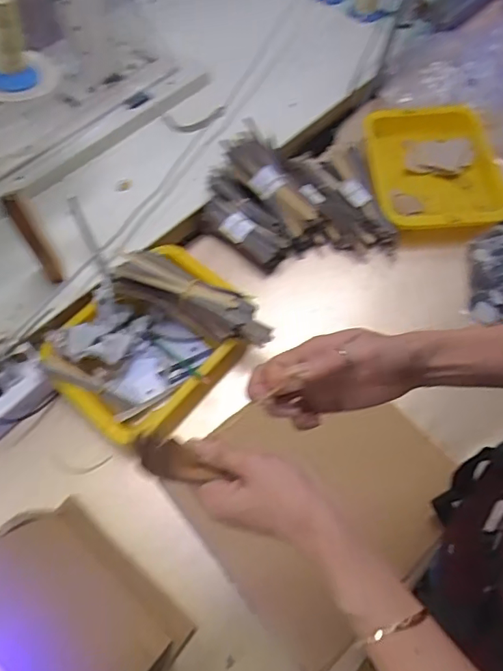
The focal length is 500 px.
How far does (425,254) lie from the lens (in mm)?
751

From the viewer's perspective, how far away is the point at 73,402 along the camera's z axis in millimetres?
653

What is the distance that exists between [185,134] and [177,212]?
0.538 ft

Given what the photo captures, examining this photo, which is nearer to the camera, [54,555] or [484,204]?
[54,555]

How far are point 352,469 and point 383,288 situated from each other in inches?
10.31

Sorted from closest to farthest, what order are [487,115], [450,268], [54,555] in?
[54,555] → [450,268] → [487,115]

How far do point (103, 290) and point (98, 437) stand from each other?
0.639ft

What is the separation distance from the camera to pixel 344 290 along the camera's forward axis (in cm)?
73.2

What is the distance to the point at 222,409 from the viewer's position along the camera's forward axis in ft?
2.217

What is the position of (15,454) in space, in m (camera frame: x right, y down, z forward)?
(-0.306, 0.153, 0.653)

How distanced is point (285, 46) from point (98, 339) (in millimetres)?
627

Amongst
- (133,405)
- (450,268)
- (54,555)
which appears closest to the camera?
(54,555)

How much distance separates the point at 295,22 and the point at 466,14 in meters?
0.364

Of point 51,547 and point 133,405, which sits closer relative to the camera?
point 51,547

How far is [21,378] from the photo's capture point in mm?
657

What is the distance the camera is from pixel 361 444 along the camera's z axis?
0.642 m

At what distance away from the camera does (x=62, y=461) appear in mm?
650

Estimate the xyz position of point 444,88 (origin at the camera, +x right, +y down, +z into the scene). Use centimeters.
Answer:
(33.7, -43.2, 85.4)

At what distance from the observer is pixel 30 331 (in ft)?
2.297

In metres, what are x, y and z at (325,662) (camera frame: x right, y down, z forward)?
(0.076, 0.337, 0.549)

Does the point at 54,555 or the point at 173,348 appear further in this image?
the point at 173,348

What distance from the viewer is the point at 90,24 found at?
0.812 metres

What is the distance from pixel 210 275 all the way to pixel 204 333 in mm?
87
